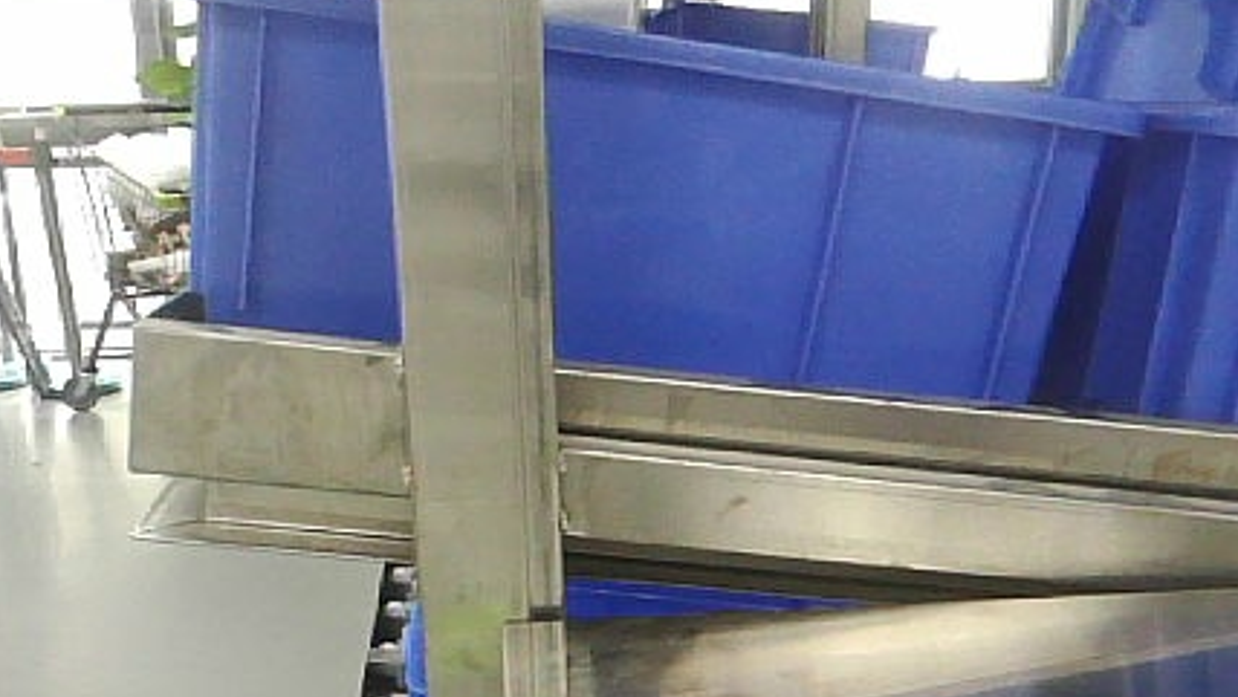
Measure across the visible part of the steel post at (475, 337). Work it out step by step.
Real size ~ 5.9 cm
Endpoints: (405, 341), (552, 333)
Size in the image = sqrt((552 - 405)**2 + (341 - 333)**2) = 147 px
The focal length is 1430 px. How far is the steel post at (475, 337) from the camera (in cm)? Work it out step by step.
Distance from the camera = focal length * real size / size in the image = 1430 * 5.9 / 147 = 57.4 cm
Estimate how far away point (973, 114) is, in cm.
69.2
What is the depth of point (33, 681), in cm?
230.3
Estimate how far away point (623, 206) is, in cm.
69.6
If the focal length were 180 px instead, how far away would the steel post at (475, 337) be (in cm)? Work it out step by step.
Distance from the camera = focal length * real size / size in the image = 180 * 5.9 / 147 = 7.2 cm
